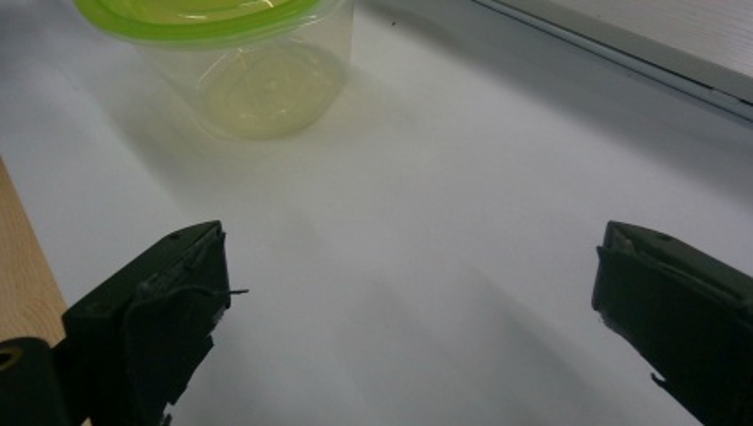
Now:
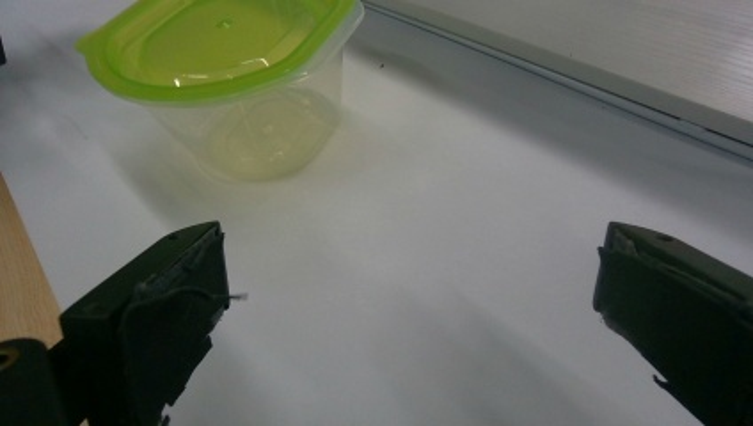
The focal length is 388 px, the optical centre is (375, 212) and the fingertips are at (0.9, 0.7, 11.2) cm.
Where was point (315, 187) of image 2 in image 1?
[319, 149]
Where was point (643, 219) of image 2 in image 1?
[660, 191]
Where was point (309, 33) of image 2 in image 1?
out of view
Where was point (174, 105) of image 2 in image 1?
[167, 46]
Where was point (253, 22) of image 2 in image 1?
out of view
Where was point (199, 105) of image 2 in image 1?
[195, 47]
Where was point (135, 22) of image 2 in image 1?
out of view
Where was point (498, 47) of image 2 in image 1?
[519, 7]
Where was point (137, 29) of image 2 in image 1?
out of view
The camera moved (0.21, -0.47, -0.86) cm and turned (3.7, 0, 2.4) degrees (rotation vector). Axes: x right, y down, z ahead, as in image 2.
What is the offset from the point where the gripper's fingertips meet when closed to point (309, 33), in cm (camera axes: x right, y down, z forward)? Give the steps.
Match in image 1: out of view, so can't triangulate
Depth ≈ 14.3 cm
Right of the camera = (x - centre x) * depth / focal length = (309 - 375) * 14.3 / 388 = -2.4 cm
Down from the camera = (y - centre y) * depth / focal length = (33 - 212) * 14.3 / 388 = -6.6 cm
Offset = (right, down, depth) - fingertips = (-2.4, -6.6, 14.3) - (0.9, 0.7, 11.2) = (-3.3, -7.3, 3.1) cm
Would closing now pinch that exact spot? no
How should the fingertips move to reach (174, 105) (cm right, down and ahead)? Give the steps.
Match in image 1: (167, 46)
Lens distortion: small
Corrected for the turn = (167, 46) rotated by (-3.7, 0, -2.4) degrees = (166, 83)
Disparity in y = 83 - 105 = -22 px
Pixels from centre = 83 - 212 = -129 px
Depth = (focal length * move down - pixels from centre * move ahead) / disparity = (388 * (-0.47) - (-129) * (-0.86)) / (-22) = (-182.36 - 110.94) / (-22) = -293.3 / (-22) = 13.3 cm
Right of the camera = (x - centre x) * depth / focal length = (174 - 375) * 13.3 / 388 = -6.9 cm
Down from the camera = (y - centre y) * depth / focal length = (105 - 212) * 13.3 / 388 = -3.7 cm
Offset = (right, down, depth) - fingertips = (-6.9, -3.7, 13.3) - (0.9, 0.7, 11.2) = (-7.8, -4.4, 2.1) cm
Would closing now pinch that exact spot? no
